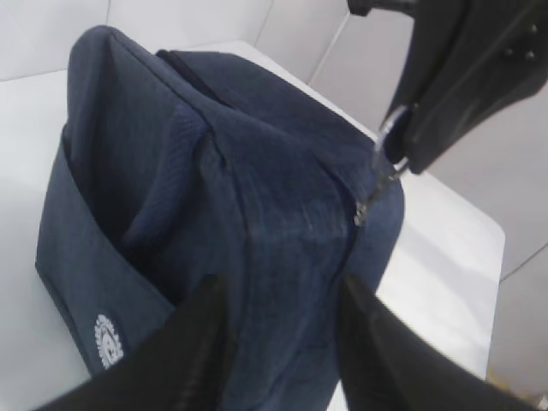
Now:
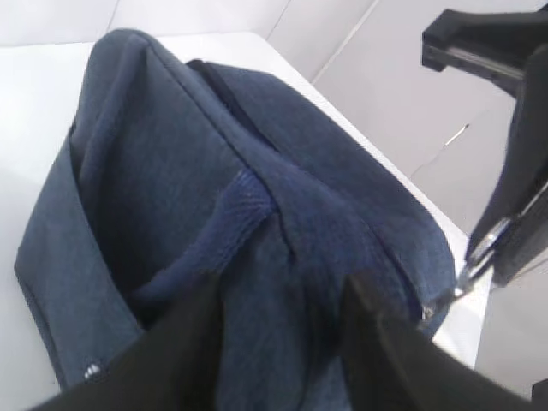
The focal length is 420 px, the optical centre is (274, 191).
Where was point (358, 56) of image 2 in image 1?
[349, 51]
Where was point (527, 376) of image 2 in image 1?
out of view
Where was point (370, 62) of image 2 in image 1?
[362, 55]
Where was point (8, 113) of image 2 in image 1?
[18, 139]
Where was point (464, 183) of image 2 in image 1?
[474, 159]
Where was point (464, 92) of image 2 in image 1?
hidden
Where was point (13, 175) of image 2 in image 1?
[28, 191]
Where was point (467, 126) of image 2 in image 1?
hidden
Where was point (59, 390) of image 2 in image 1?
[87, 371]
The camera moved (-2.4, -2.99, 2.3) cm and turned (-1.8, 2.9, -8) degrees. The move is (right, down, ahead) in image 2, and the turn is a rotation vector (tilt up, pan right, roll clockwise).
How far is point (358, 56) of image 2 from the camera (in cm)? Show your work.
In image 1: (349, 51)
Lens distortion: small
Corrected for the turn = (349, 51) rotated by (1.8, -2.9, 8) degrees = (348, 48)
Disparity in x = 348 - 358 = -10 px
Pixels from centre = 348 - 274 = 74 px
Depth = (focal length * move right - pixels from centre * move ahead) / disparity = (420 * (-2.4) - 74 * 2.3) / (-10) = (-1008 - 170.2) / (-10) = -1178.2 / (-10) = 117.8 cm
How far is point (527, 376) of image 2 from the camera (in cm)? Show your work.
In image 1: out of view, so can't triangulate
Estimated depth ~ 126.7 cm
